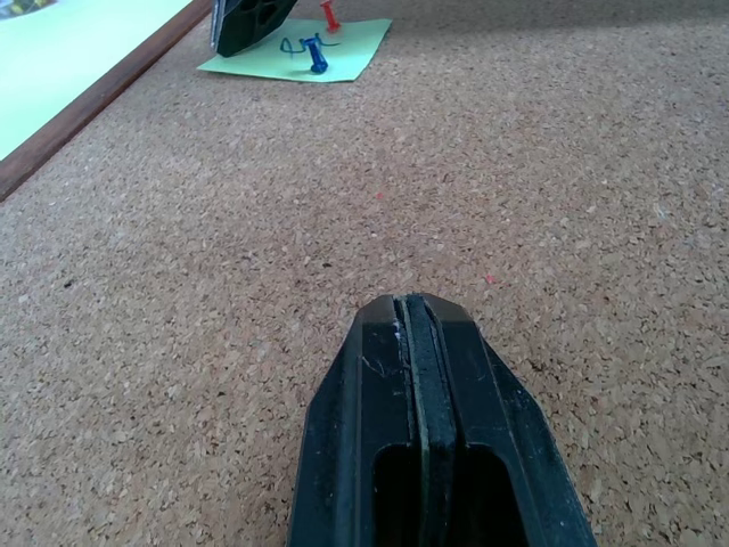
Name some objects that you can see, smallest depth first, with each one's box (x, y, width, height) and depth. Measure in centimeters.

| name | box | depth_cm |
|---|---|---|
| blue push pin | [301, 35, 27, 39] | 18.9 |
| green sticky note | [198, 19, 194, 63] | 20.0 |

